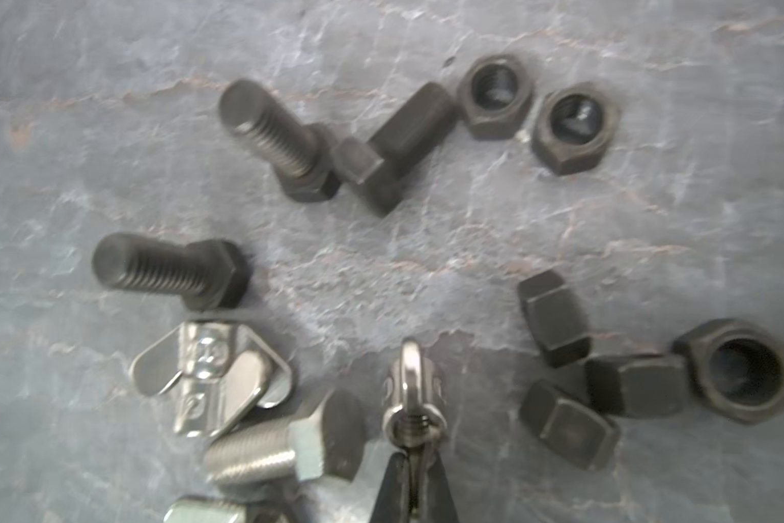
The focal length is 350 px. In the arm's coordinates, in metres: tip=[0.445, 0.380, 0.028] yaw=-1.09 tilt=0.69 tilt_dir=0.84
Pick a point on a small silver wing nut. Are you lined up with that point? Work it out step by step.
Small silver wing nut: pixel (411, 401)
Going straight down, the gripper lands at: (420, 456)
Error right in the picture ≈ 0.003 m
Error up in the picture ≈ 0.019 m
Picture right, in the arm's axes = (cos(yaw), sin(yaw)) = (cos(-1.09), sin(-1.09)) = (0.462, -0.887)
Picture up, in the arm's axes = (-sin(yaw), cos(yaw)) = (0.887, 0.462)
Move = error right × picture right + error up × picture up = 0.003 × (0.462, -0.887) + 0.019 × (0.887, 0.462) = (0.018, 0.006) m
New position = tip + move = (0.445, 0.380) + (0.018, 0.006) = (0.463, 0.386) m
Distance to move = √(0.018² + 0.006²) = 0.019 m
Lined up (within 0.02 m)? 0.019 < 0.02, so yes
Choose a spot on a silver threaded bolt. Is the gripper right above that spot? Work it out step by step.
Silver threaded bolt: pixel (276, 452)
Going straight down, the gripper lands at: (420, 456)
Error right in the picture ≈ -0.039 m
Error up in the picture ≈ 0.002 m
Picture right, in the arm's axes = (cos(yaw), sin(yaw)) = (cos(-1.09), sin(-1.09)) = (0.462, -0.887)
Picture up, in the arm's axes = (-sin(yaw), cos(yaw)) = (0.887, 0.462)
Move = error right × picture right + error up × picture up = -0.039 × (0.462, -0.887) + 0.002 × (0.887, 0.462) = (-0.016, 0.036) m
New position = tip + move = (0.445, 0.380) + (-0.016, 0.036) = (0.429, 0.416) m
Distance to move = √((-0.016)² + 0.036²) = 0.039 m
Lined up (within 0.02 m)? 0.039 ≥ 0.02, so no
